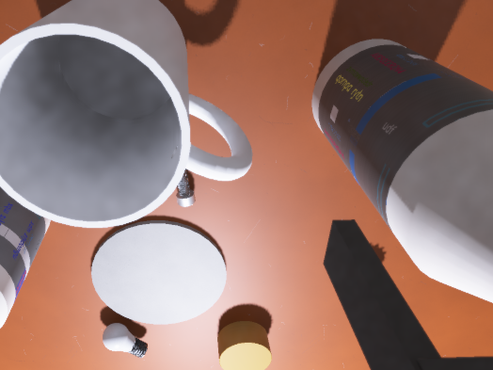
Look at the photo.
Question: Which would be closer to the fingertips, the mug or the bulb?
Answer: the mug

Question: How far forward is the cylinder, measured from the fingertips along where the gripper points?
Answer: around 0.131 m

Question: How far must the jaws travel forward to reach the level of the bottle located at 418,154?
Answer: around 0.035 m

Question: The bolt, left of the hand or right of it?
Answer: right

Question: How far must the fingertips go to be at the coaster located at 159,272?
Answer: around 0.206 m

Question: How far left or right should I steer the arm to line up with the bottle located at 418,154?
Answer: right 0.093 m

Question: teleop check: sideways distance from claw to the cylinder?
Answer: right 0.059 m

